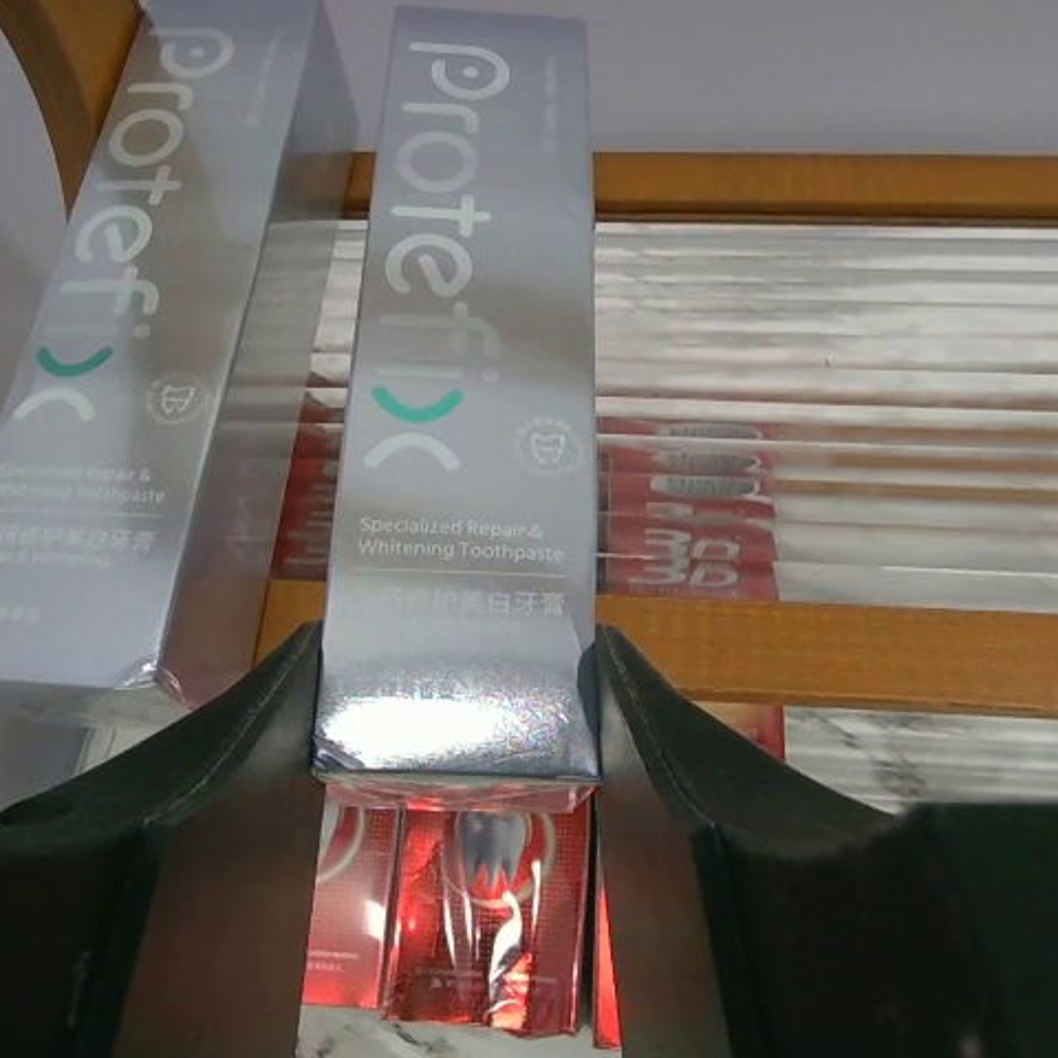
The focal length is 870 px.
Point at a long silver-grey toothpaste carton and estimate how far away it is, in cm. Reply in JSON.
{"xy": [98, 600], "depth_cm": 14.5}
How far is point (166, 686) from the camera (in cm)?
14.3
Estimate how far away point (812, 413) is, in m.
0.366
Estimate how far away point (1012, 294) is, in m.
0.387
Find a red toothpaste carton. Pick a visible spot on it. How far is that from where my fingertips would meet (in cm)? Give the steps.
Where the fingertips would meet: pixel (471, 648), depth: about 14.9 cm
Red toothpaste carton: pixel (494, 882), depth: about 24.6 cm
Forward = object depth - fingertip depth = 24.6 - 14.9 = 9.7 cm
Right of the fingertips: about 0.2 cm
Down from the fingertips: about 7.9 cm
Distance = sqrt(forward^2 + right^2 + down^2) = sqrt(9.7^2 + 0.2^2 + 7.9^2) = 12.5 cm
